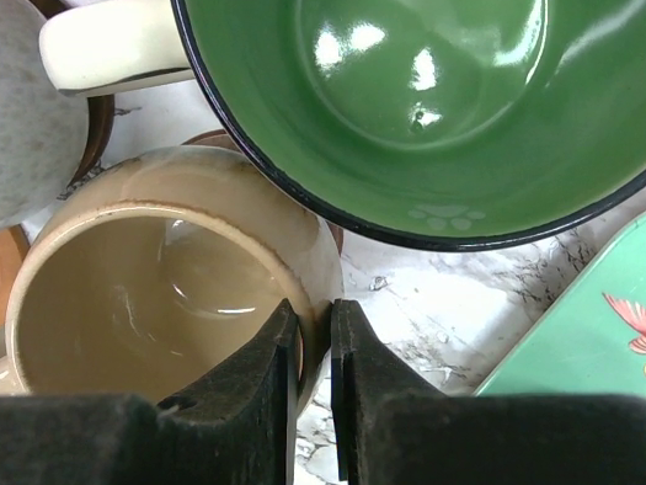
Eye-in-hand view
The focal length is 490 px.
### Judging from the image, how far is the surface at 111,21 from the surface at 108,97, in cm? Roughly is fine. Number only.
12

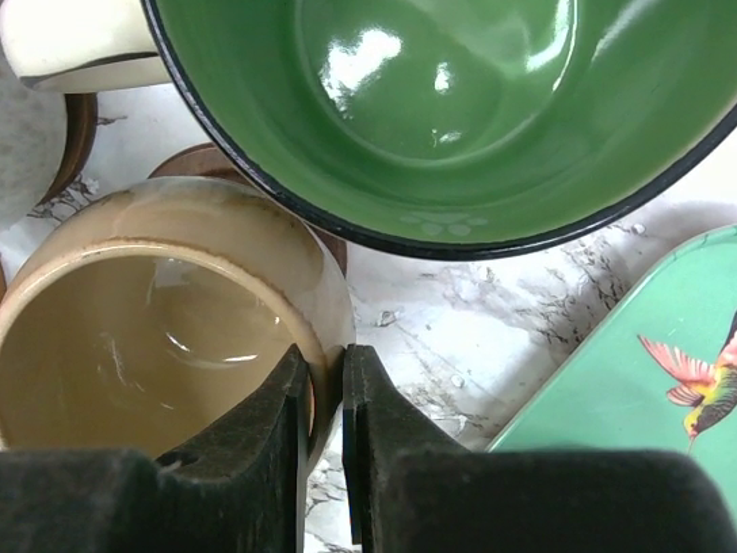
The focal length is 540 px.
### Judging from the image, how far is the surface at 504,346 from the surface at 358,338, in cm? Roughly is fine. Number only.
6

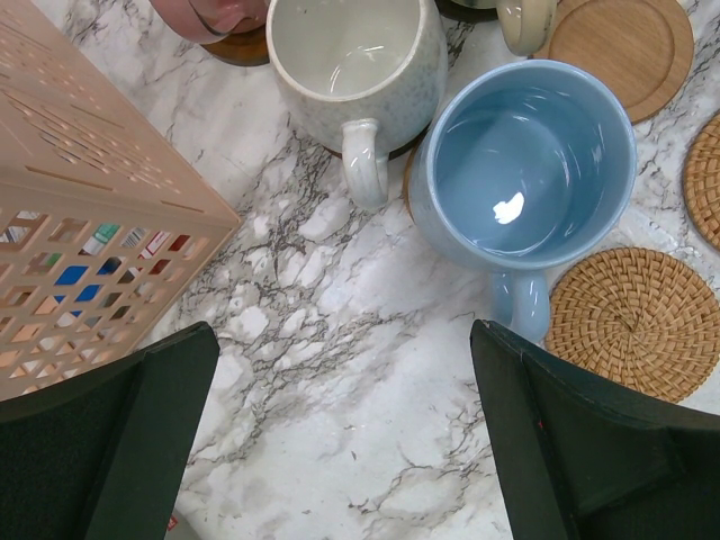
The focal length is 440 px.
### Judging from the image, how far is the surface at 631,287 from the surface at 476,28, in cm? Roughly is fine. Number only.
19

